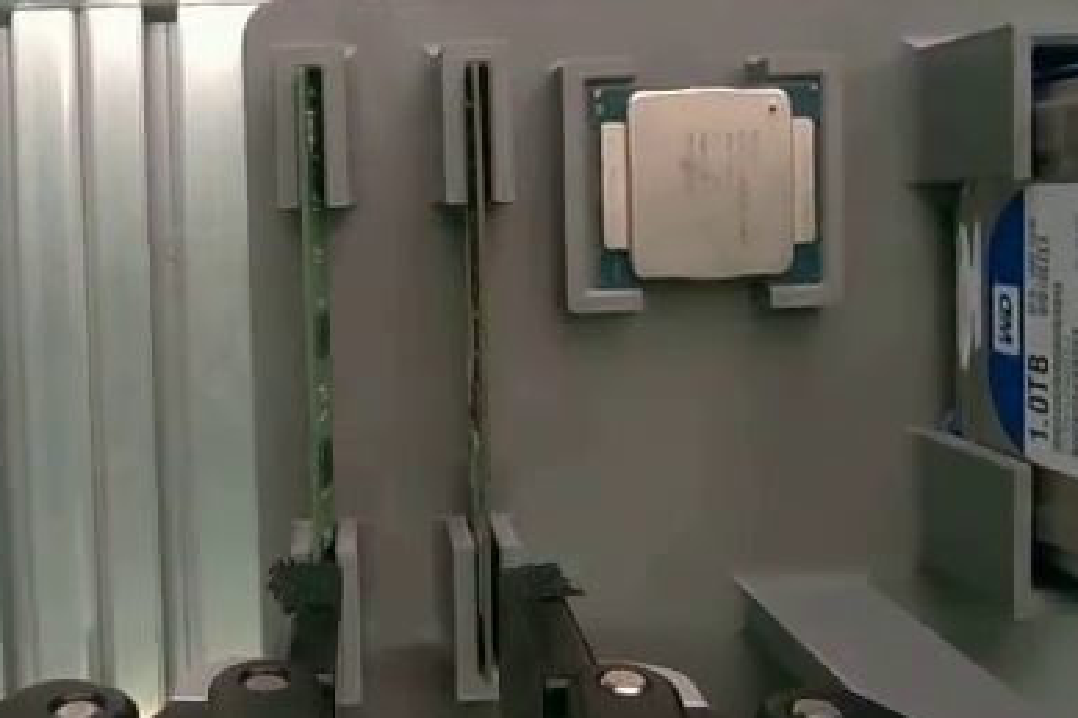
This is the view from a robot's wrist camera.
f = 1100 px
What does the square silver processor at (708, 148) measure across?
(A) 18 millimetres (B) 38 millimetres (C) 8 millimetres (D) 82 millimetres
B
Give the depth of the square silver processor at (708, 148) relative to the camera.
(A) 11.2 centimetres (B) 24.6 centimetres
B
